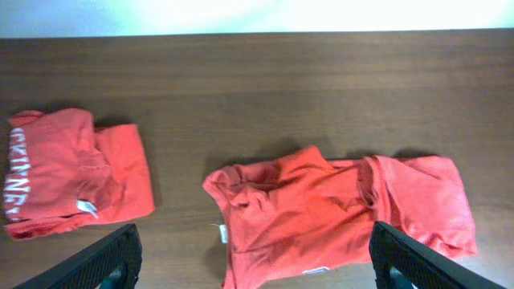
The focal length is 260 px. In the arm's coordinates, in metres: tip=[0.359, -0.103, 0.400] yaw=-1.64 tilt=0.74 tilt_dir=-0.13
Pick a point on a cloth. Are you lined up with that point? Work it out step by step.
Cloth: pixel (302, 203)
Where the gripper would land if it went straight down: (244, 224)
Error right in the picture ≈ 0.103 m
Error up in the picture ≈ 0.037 m
Picture right, in the arm's axes = (cos(yaw), sin(yaw)) = (cos(-1.64), sin(-1.64)) = (-0.069, -0.998)
Picture up, in the arm's axes = (-sin(yaw), cos(yaw)) = (0.998, -0.069)
Move = error right × picture right + error up × picture up = 0.103 × (-0.069, -0.998) + 0.037 × (0.998, -0.069) = (0.030, -0.105) m
New position = tip + move = (0.359, -0.103) + (0.030, -0.105) = (0.389, -0.208) m
Distance to move = √(0.030² + (-0.105)²) = 0.109 m
Lined up (within 0.02 m)? 0.109 ≥ 0.02, so no
